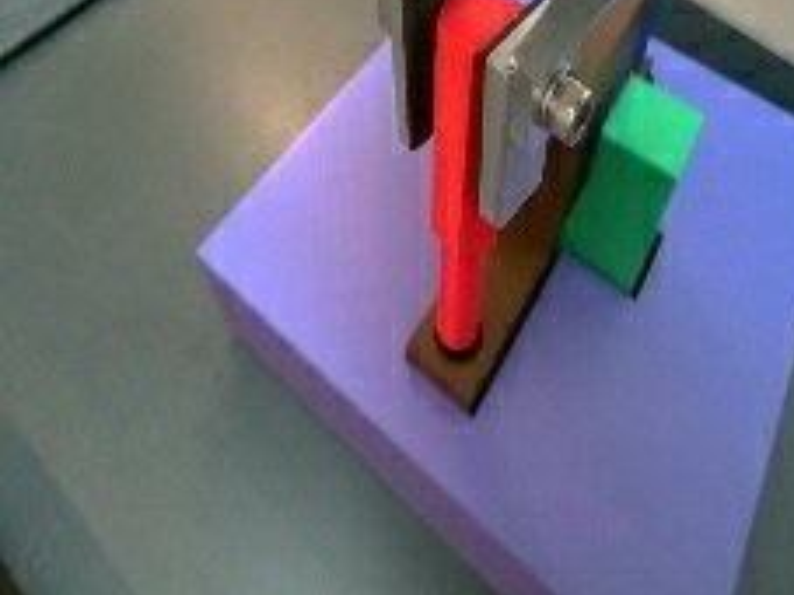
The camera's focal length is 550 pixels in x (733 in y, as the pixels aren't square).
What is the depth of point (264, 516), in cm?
24.4
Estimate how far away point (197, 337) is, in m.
0.282
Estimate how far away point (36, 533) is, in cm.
23.8
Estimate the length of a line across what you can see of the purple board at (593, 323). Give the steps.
Actual size ≈ 24.3 cm
Opposite edges: (417, 506), (792, 119)
Size in pixels = √((792 − 417)² + (506 − 119)²) = 539 px
